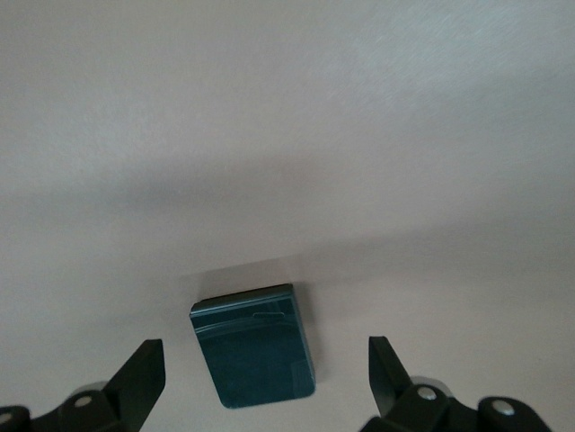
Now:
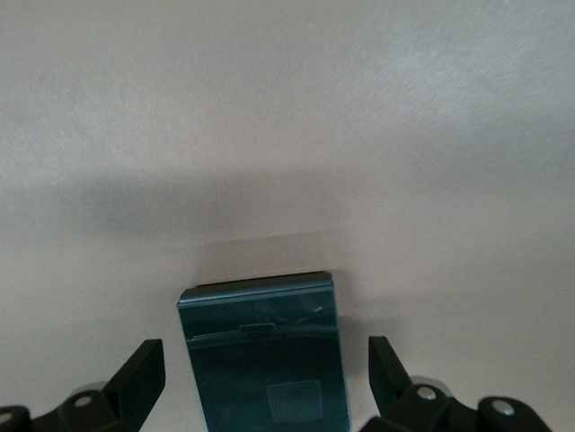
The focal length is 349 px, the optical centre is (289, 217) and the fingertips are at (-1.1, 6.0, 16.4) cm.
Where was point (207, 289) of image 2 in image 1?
[209, 302]
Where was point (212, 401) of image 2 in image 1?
[220, 377]
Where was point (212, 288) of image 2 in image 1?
[212, 301]
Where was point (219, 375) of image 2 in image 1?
[223, 359]
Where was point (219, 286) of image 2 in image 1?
[216, 300]
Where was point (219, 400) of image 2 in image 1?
[225, 376]
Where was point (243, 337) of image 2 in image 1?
[238, 327]
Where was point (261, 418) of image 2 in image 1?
[255, 387]
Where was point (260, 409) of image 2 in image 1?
[251, 380]
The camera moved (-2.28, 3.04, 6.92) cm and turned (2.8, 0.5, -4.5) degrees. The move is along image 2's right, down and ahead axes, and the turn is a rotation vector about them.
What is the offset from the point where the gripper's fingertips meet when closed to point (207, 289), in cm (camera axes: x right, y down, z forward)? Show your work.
In image 1: (209, 302)
Lens distortion: small
Corrected for the turn = (209, 302) rotated by (-2.8, -0.5, 4.5) degrees = (198, 314)
Disparity in y = 314 - 289 = 25 px
Pixels from centre = 314 - 217 = 97 px
Depth = (focal length × move down - pixels from centre × move ahead) / disparity = (349 × 3.04 - 97 × 6.92) / 25 = (1060.96 - 671.24) / 25 = 389.72 / 25 = 15.6 cm
Right of the camera = (x - centre x) × depth / focal length = (207 - 289) × 15.6 / 349 = -3.7 cm
Down from the camera = (y - centre y) × depth / focal length = (289 - 217) × 15.6 / 349 = 3.2 cm
Offset = (right, down, depth) - fingertips = (-3.7, 3.2, 15.6) - (-1.1, 6.0, 16.4) = (-2.6, -2.8, -0.8) cm
Between the fingers? no
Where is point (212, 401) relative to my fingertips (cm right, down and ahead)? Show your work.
In image 1: (220, 377)
Lens distortion: small, but the point shifts too little to triangulate reliably
Depth by eye ≈ 15.5 cm
Right of the camera ≈ -3.5 cm
Down from the camera ≈ 8.3 cm
Offset = (right, down, depth) - fingertips = (-3.5, 8.3, 15.5) - (-1.1, 6.0, 16.4) = (-2.4, 2.3, -0.9) cm
Between the fingers? no
